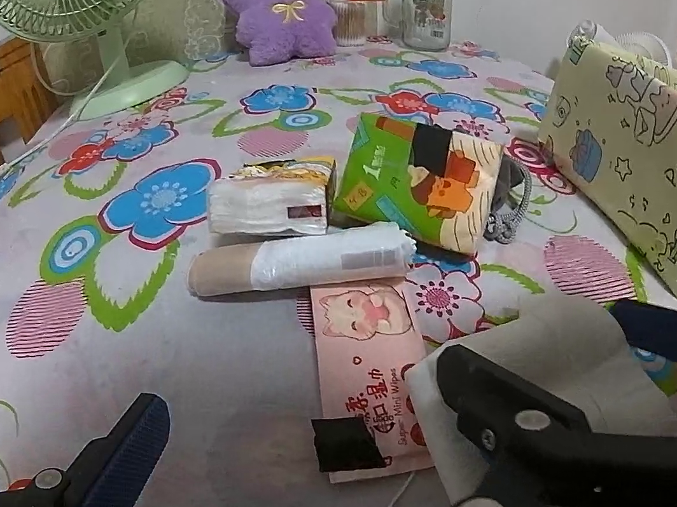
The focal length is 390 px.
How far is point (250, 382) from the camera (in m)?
0.142
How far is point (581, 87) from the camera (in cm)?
18.3
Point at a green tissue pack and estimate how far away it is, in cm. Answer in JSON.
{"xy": [419, 180], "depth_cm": 16.9}
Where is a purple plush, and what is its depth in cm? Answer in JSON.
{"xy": [279, 3], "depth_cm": 40.5}
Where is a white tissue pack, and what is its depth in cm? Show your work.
Location: (269, 202)
Endpoints: (207, 201), (332, 196)
Apparent size = √((332 - 207)² + (201 - 196)²) = 125 px
Physical size ≈ 5.2 cm
Distance from the camera = focal length × physical size / apparent size = 390 × 5.2 / 125 = 16.2 cm
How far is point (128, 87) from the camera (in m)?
0.389
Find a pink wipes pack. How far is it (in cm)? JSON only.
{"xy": [368, 358], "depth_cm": 13.6}
